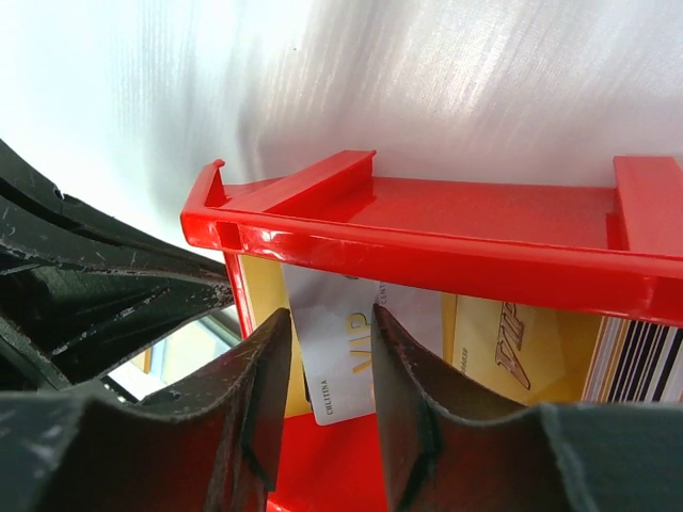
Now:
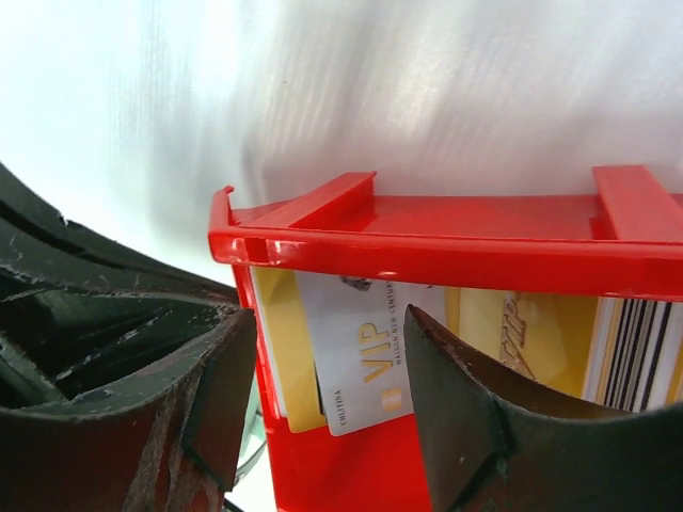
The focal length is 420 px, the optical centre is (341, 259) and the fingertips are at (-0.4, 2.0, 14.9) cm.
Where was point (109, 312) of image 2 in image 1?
[105, 288]
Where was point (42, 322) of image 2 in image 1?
[37, 297]
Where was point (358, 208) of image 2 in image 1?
[354, 189]
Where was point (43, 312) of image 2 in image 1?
[39, 287]
